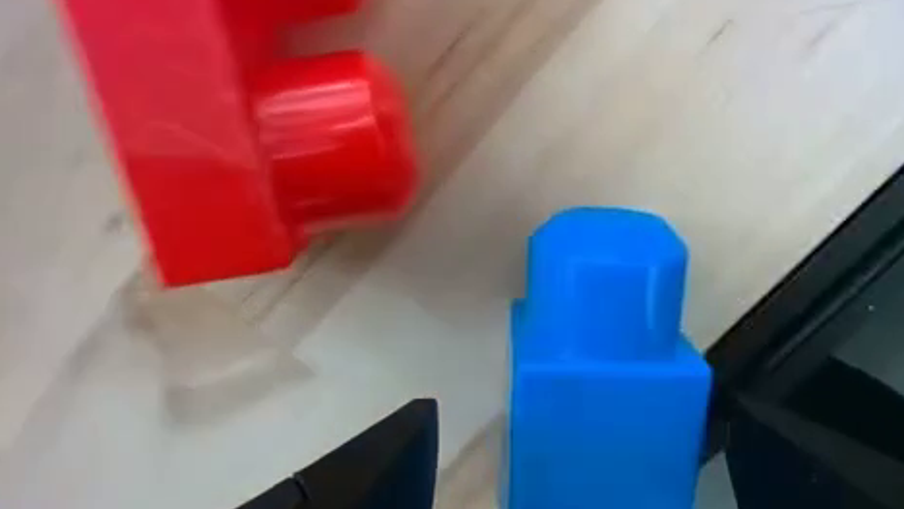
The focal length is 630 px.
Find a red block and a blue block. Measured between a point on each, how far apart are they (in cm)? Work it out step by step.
Red block: at (219, 115), depth ~ 8.2 cm
Blue block: at (608, 413), depth ~ 9.8 cm
Difference in the image plane ~ 6.8 cm
Depth difference = 9.8 - 8.2 = 1.6 cm
Distance = sqrt(difference in the image plane**2 + depth difference**2) = sqrt(6.8**2 + 1.6**2) = 7.0 cm
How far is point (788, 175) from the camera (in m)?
0.119
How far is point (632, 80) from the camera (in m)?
0.112
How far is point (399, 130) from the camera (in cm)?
9.5
